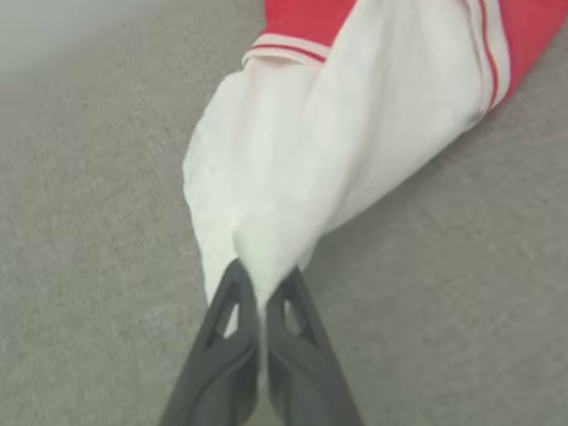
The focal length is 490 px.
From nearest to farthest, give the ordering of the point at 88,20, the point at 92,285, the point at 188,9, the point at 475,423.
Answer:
the point at 475,423 < the point at 92,285 < the point at 188,9 < the point at 88,20

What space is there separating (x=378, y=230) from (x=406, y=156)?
3.0 centimetres

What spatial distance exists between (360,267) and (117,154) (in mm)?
124

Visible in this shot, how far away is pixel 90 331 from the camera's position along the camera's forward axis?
0.559ft

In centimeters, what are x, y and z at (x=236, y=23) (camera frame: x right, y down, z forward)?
(-2.4, -9.9, 26.2)

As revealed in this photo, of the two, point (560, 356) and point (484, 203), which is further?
point (484, 203)

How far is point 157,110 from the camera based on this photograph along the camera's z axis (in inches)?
9.18

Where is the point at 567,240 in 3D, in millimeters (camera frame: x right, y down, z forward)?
(90, 9, 153)

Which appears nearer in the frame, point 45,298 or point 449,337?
point 449,337

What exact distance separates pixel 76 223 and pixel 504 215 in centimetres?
16.2

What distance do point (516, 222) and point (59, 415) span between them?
16.1 centimetres

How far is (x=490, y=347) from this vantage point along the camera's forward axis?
0.14m

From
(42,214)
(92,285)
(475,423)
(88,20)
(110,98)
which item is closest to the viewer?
(475,423)

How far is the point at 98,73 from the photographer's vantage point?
26.9cm

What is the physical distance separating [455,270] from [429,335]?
23 millimetres

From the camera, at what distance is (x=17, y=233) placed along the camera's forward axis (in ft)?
0.68

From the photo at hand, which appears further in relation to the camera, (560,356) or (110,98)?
(110,98)

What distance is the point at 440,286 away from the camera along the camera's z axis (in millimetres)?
153

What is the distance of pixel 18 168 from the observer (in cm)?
23.3

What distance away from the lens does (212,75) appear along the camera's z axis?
238 mm

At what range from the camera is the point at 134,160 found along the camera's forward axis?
21.6 cm

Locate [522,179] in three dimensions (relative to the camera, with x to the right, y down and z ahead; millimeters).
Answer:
(83, -12, 168)

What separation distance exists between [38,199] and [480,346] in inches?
7.32
